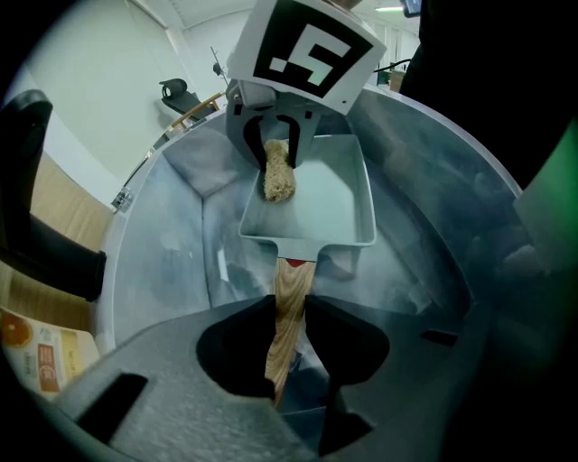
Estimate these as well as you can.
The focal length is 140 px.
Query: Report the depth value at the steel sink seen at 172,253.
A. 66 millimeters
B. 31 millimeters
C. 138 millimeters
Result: C.
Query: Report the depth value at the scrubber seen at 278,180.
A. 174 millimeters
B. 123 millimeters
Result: A.
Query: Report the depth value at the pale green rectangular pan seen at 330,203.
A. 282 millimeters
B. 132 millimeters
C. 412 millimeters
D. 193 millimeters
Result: D.
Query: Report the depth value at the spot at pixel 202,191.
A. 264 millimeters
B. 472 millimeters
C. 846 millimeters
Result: A.
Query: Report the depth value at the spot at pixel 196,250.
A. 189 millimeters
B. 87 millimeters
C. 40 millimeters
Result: A.
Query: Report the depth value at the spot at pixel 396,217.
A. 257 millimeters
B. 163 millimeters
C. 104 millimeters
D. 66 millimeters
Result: B.
